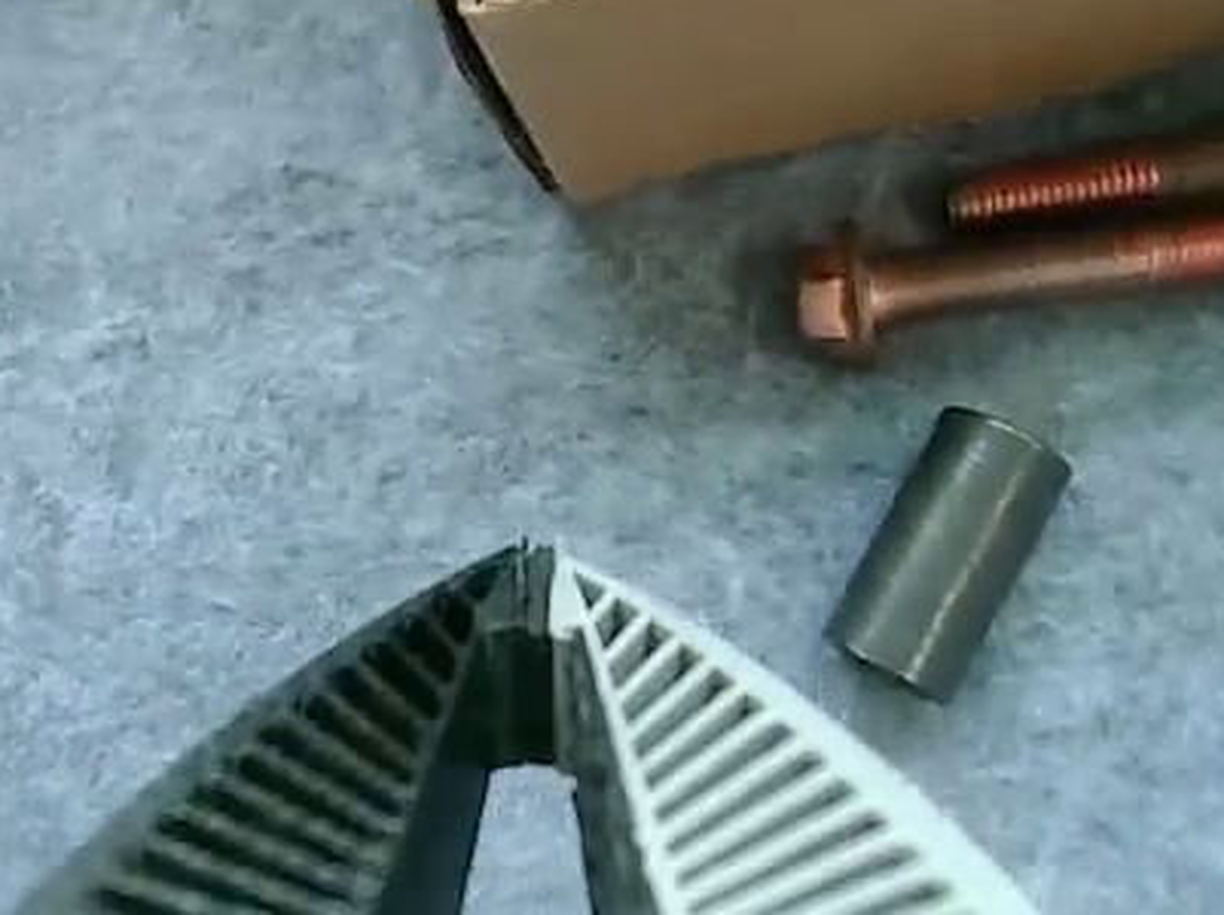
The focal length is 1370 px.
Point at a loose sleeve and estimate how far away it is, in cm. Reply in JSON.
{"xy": [944, 556], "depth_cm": 16.5}
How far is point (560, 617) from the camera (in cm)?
11.9
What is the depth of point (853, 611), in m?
0.167
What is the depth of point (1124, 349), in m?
0.180
